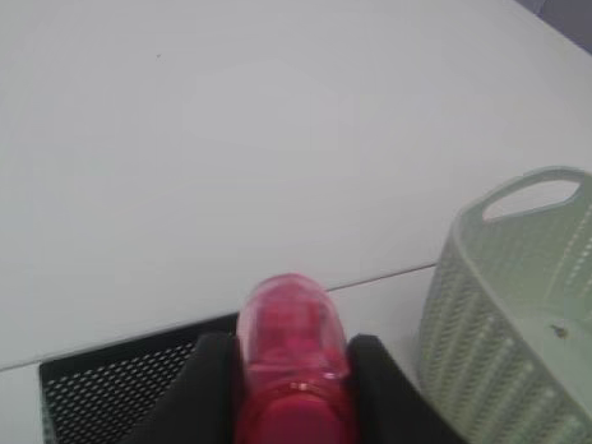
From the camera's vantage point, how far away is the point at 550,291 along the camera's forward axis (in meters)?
0.372

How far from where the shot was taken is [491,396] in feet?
0.843

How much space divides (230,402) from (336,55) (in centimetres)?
50.5

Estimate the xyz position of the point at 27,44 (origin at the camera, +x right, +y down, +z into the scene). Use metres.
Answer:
(-0.204, -0.135, 0.474)

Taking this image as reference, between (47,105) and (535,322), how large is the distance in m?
0.341

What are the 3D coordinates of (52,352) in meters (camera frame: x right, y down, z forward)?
(-0.111, 0.060, 0.286)

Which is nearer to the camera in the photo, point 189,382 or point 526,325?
point 189,382

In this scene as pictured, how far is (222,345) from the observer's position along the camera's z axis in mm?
113

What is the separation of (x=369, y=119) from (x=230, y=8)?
0.636 ft

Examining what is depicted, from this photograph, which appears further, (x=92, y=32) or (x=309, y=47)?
(x=309, y=47)

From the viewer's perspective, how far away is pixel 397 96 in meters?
0.542

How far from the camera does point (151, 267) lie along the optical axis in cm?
33.8

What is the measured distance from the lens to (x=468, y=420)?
27.6 cm

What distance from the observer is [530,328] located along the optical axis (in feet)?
1.206

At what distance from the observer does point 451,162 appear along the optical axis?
19.04 inches

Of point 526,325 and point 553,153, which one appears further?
point 553,153

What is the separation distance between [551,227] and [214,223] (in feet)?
0.616

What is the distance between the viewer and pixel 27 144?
39.0 centimetres

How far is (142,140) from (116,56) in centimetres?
10.9

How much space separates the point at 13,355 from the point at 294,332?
0.719 feet

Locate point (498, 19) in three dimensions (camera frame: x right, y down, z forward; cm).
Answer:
(23.0, -23.1, 72.5)

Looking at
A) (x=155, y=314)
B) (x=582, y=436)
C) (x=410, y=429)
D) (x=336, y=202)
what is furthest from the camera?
(x=336, y=202)

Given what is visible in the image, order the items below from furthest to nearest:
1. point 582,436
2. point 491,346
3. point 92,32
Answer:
point 92,32, point 491,346, point 582,436
